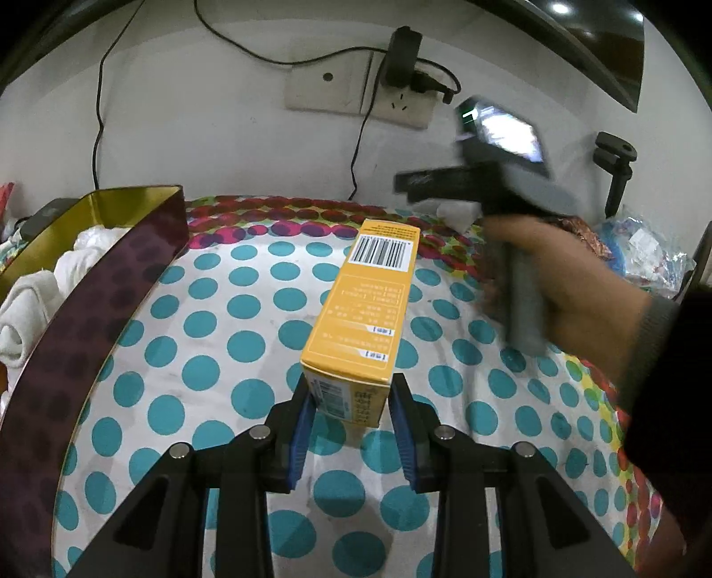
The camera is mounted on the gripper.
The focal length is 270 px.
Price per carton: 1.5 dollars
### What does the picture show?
A black gripper holds a yellow-orange box over a dotted tablecloth while a person's hand holds a dark handheld device with a lit screen nearby.

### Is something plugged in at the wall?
Yes, it is

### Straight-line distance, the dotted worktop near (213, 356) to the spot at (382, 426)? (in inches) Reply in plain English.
They're about 4 inches apart.

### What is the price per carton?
Each carton costs 1.5 dollars.

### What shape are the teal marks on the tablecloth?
Round dots

